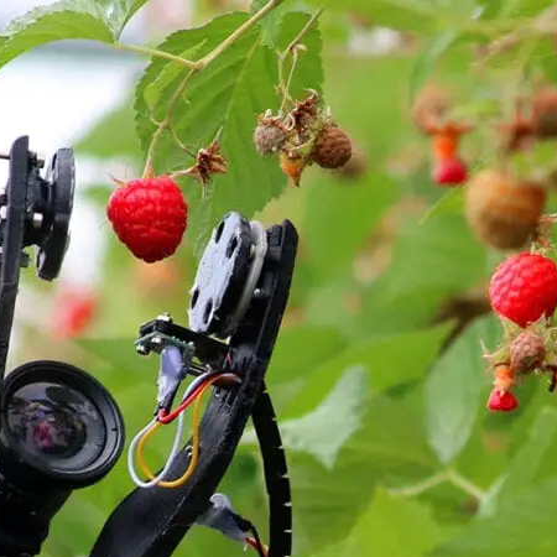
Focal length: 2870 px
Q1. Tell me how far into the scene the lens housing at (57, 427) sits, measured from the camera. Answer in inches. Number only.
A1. 27.5

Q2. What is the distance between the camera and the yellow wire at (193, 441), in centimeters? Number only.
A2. 69.3

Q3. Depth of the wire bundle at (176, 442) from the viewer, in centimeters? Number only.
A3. 69.7

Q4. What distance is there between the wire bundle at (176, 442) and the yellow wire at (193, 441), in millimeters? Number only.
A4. 6

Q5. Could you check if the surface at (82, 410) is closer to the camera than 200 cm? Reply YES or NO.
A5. YES

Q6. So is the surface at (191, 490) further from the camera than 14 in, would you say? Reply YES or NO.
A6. YES

